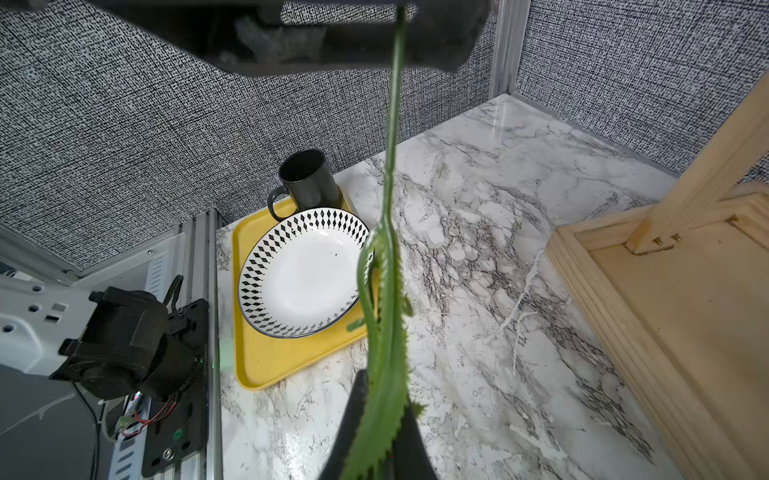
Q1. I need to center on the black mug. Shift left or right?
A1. left

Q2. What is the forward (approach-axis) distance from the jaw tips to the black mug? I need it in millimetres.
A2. around 368mm

